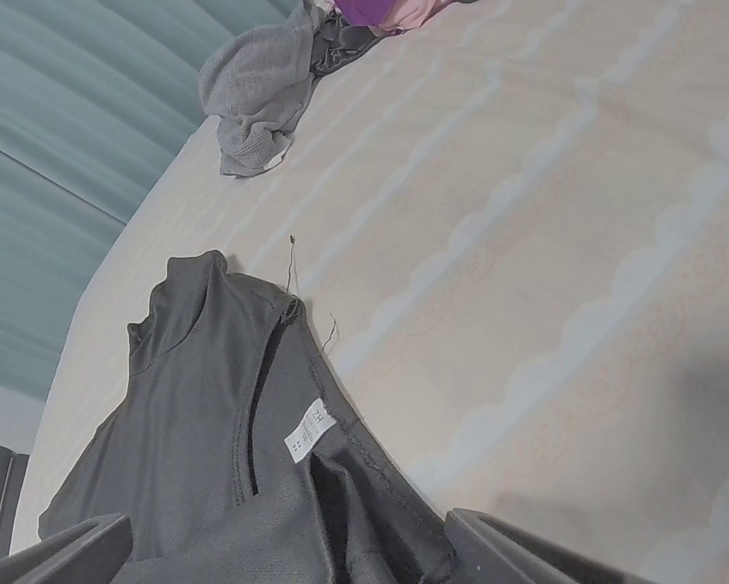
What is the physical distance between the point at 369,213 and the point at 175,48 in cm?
150.3

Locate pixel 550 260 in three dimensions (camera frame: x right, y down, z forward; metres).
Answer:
(0.080, -0.015, 0.147)

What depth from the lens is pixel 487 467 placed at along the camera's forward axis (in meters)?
0.117

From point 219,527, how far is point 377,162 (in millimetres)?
268

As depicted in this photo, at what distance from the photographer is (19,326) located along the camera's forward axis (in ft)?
4.634

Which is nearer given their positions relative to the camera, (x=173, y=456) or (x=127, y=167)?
(x=173, y=456)

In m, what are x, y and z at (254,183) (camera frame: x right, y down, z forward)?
(-0.126, -0.132, 0.396)

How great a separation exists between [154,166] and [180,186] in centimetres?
91.3

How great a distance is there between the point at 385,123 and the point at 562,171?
0.535 ft

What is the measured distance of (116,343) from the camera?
467mm

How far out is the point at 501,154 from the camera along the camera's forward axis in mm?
193

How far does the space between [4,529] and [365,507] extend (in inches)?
96.83

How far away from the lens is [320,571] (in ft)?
0.377

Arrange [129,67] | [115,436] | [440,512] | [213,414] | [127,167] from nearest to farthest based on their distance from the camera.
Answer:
[440,512]
[213,414]
[115,436]
[129,67]
[127,167]

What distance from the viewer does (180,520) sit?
0.181 m

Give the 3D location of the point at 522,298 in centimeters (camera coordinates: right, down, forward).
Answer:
(6.7, 0.1, 14.6)

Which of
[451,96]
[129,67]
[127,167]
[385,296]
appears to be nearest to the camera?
[385,296]

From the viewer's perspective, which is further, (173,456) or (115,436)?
(115,436)

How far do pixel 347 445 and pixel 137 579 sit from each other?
0.670ft

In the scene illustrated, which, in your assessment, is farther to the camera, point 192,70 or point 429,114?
point 192,70

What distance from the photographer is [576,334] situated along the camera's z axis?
125mm

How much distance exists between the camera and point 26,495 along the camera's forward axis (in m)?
0.505

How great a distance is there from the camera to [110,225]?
4.620 ft
